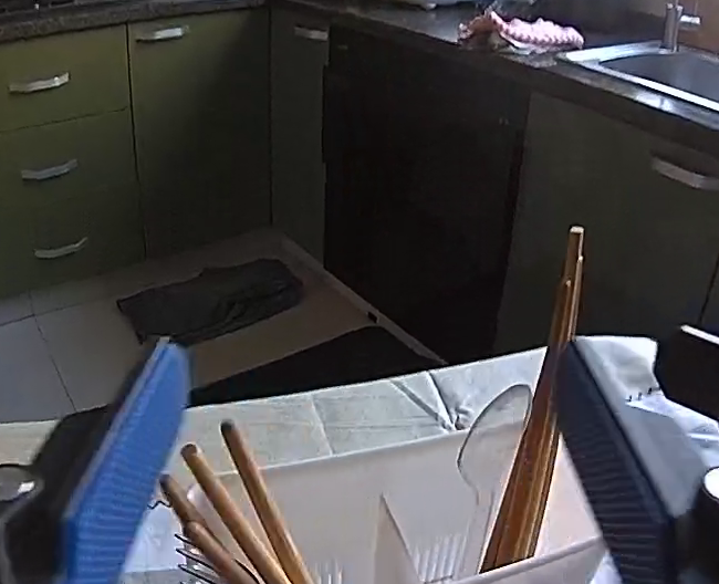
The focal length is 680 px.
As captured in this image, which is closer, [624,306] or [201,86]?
[624,306]

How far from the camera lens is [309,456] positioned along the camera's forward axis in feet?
1.457

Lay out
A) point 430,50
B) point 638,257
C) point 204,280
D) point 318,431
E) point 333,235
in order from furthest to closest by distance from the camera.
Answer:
point 204,280
point 333,235
point 430,50
point 638,257
point 318,431

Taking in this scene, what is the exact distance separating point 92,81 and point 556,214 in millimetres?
1111

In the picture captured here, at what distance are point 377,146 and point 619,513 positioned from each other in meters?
1.421

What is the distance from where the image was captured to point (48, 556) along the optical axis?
76mm

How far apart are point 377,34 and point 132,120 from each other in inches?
26.52

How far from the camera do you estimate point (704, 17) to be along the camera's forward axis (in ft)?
3.968

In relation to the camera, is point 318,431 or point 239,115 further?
point 239,115

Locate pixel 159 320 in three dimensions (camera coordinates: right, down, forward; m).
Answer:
(-0.525, 0.084, 1.753)

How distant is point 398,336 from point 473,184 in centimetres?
57.7

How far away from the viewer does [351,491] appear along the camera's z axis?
24.4 cm

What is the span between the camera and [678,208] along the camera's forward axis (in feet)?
3.010

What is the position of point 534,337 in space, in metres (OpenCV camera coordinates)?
(0.330, 0.092, 1.266)

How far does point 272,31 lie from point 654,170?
3.718 feet

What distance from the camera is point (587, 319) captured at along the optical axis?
3.730 ft

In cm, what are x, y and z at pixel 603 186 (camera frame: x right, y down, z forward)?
(38.6, -15.9, 102.1)

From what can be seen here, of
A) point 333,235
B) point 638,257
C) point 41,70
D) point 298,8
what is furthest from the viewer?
point 333,235

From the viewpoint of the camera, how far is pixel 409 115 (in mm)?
1348

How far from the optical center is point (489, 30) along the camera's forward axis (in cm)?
111.0

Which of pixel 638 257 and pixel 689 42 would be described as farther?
pixel 689 42

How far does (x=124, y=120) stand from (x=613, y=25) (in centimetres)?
119.3

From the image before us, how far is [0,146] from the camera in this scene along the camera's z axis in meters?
1.431
